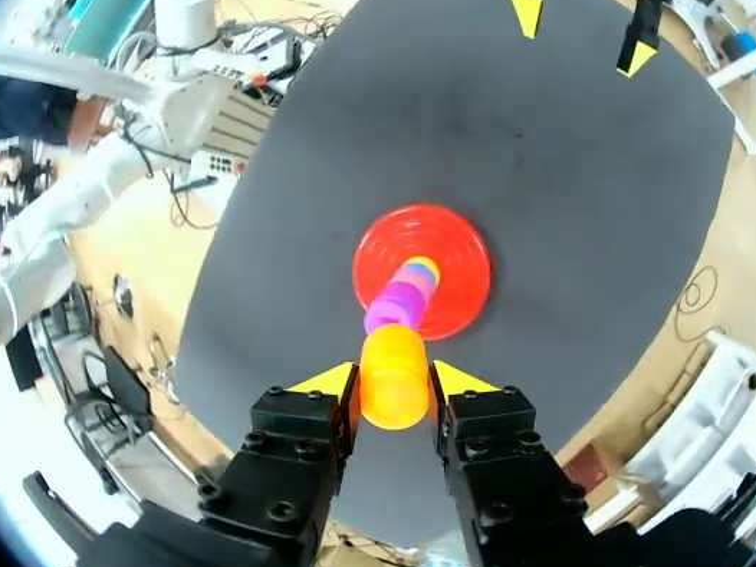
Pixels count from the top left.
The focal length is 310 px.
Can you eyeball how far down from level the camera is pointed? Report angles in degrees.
71

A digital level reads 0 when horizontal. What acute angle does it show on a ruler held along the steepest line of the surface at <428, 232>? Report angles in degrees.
1

